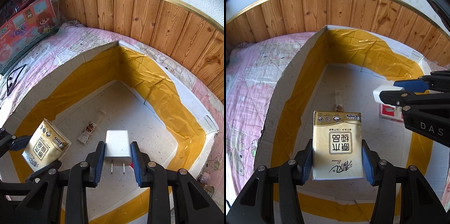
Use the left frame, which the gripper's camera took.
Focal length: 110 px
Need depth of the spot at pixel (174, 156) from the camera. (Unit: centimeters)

Approximately 18.2 cm.

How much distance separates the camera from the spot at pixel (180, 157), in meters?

Maybe 0.142 m.

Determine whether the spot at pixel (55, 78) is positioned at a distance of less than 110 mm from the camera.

Nope

